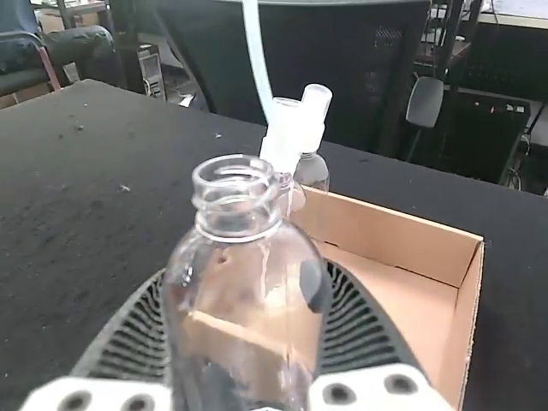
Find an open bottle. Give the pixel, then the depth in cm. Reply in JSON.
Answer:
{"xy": [244, 291], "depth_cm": 10.4}

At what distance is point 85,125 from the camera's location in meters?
0.601

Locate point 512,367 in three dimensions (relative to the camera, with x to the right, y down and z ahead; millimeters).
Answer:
(172, 116, 273)

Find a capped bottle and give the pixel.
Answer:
(310, 171)

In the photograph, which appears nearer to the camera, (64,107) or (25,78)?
(64,107)

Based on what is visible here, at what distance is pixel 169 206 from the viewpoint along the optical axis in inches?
17.23

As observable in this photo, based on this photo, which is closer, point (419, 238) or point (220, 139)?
point (419, 238)

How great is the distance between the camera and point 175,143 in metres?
0.557

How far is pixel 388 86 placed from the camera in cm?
64.2

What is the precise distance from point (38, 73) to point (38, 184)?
5.337 feet

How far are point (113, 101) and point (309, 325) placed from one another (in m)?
0.668

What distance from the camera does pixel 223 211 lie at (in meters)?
0.099

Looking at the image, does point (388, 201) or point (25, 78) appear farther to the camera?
point (25, 78)

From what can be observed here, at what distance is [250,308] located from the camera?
0.104m

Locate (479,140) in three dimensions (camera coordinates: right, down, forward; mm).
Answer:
(677, -199, 1246)

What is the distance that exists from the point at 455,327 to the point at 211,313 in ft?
0.840

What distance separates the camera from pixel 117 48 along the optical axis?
78.80 inches

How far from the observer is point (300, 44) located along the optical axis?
0.648m

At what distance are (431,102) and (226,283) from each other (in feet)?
2.582
